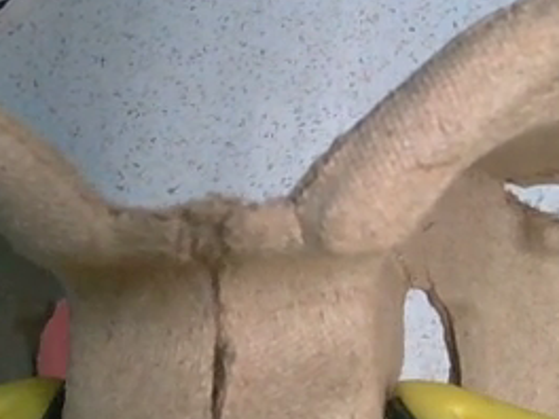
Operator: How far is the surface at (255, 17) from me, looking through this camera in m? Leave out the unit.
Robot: 0.50
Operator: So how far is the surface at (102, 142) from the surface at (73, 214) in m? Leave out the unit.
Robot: 0.44
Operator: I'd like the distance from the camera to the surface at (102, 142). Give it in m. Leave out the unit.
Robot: 0.49
